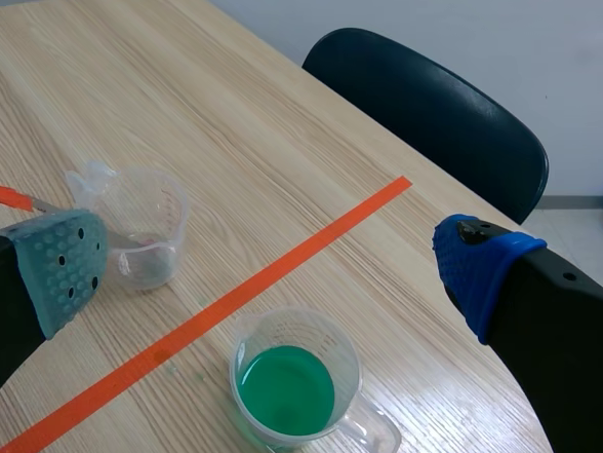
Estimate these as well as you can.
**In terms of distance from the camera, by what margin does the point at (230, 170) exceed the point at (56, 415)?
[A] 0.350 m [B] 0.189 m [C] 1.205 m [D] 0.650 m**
B

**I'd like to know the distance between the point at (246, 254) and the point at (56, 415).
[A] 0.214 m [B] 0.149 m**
A

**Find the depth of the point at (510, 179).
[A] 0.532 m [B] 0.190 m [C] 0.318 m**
A

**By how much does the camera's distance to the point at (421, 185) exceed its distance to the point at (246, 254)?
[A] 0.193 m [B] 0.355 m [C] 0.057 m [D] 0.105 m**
D

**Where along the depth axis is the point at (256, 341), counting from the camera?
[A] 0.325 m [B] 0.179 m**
A

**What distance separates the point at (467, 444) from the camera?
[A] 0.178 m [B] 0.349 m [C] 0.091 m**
B

